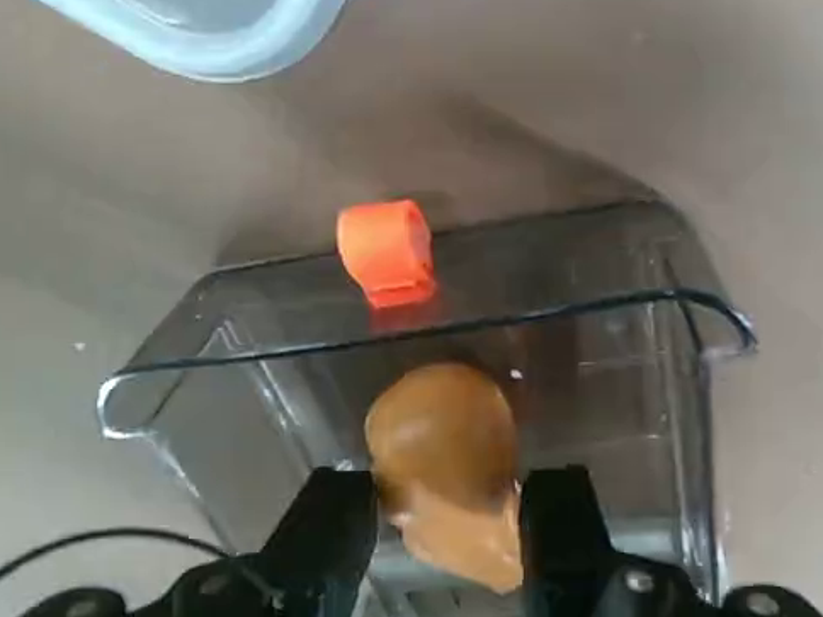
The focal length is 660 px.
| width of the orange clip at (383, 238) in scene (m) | 0.018 |
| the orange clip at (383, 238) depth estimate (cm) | 12.7 |
